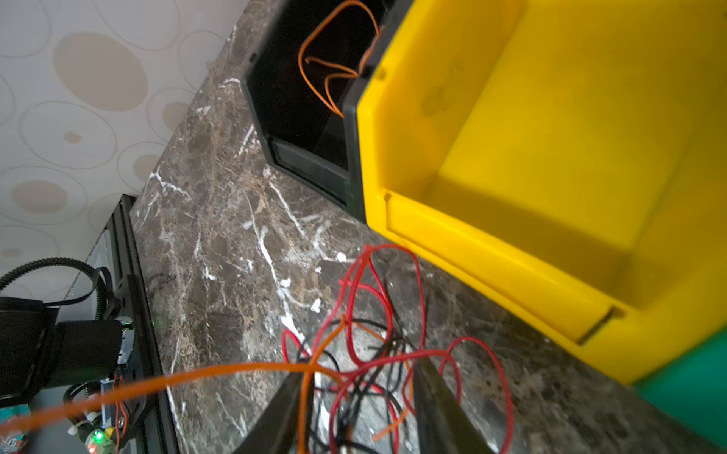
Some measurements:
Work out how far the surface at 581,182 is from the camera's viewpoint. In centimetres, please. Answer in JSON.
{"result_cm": 12.6}
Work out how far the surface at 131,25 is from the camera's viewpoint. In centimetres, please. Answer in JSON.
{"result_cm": 39.7}
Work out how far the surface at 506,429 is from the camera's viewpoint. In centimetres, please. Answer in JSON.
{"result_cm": 11.9}
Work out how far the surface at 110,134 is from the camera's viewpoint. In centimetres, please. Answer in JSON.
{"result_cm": 44.3}
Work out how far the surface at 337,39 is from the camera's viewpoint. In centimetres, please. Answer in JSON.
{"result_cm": 21.0}
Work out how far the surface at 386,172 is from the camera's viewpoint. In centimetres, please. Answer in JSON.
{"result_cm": 12.6}
